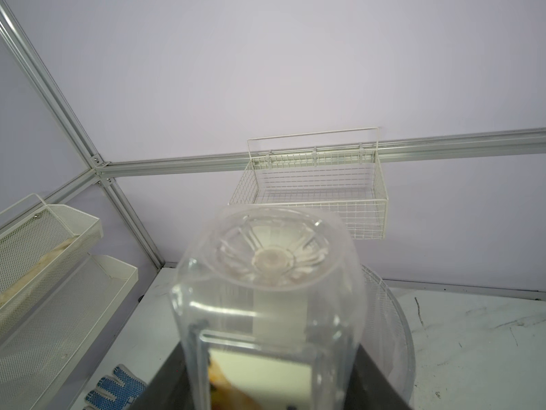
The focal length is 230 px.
1. What's the camera's distance to the spot at (404, 131)?
approx. 0.437 m
2. How far away does the spot at (3, 249) sit from the point where this was shot?
approx. 0.461 m
3. Can you tell me whether the spot at (32, 66) or the spot at (183, 325) is closer to the camera?
the spot at (183, 325)
4. Guess how far the spot at (129, 281) is from the lens.
approx. 0.604 m
5. Would you say the spot at (171, 107) sits under 1 m away from the camera? (yes/no)
yes
6. camera to the spot at (462, 232) distance pls
approx. 0.548 m
7. Estimate how far the spot at (404, 131) lies from the spot at (171, 107) in the physical scene.
approx. 0.489 m
